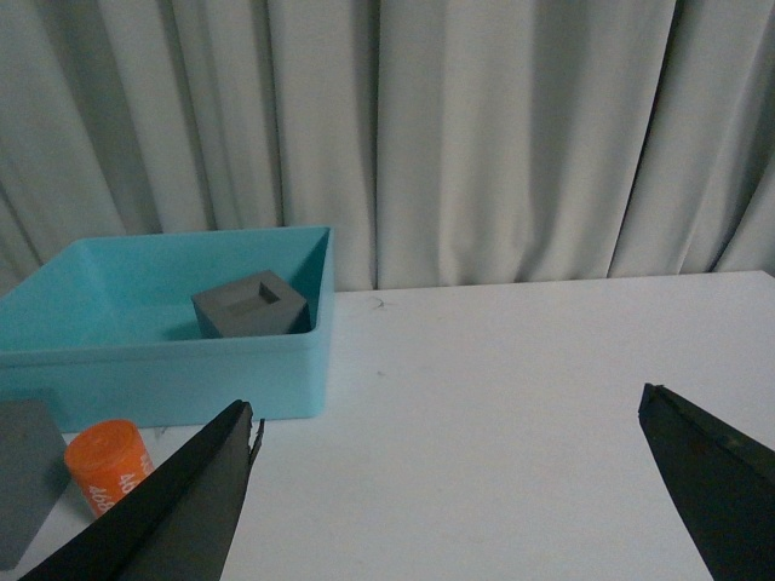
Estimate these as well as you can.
the orange cylinder near (105,459) horizontal side vs hand = left
fingertips to the orange cylinder near (105,459) along approach axis (cm) = 14.7
EE-frame vertical error the orange cylinder near (105,459) (cm) = 18.7 down
